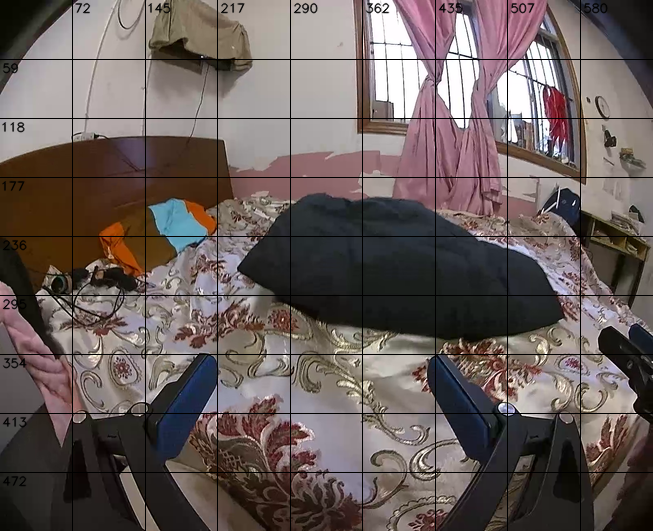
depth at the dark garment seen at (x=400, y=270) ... 12 in
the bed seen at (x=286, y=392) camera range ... 9 in
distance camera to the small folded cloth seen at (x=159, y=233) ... 31 in
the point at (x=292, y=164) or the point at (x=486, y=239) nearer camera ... The point at (x=486, y=239)
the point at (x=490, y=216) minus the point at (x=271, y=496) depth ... 41 in
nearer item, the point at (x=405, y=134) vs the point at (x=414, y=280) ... The point at (x=414, y=280)
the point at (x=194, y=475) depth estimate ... 6 in
